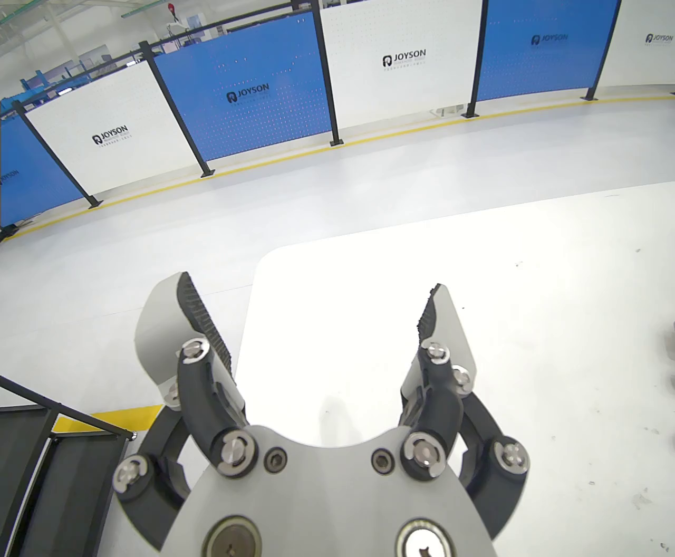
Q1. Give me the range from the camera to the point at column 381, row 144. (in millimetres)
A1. 2391 mm

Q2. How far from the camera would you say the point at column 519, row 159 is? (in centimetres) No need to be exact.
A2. 182 cm

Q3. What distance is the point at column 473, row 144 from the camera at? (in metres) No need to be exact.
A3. 2.10 m

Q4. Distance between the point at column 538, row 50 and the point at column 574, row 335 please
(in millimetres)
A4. 3329 mm

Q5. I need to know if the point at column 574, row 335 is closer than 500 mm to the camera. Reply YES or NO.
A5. YES

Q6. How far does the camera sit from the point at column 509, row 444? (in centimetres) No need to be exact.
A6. 7 cm

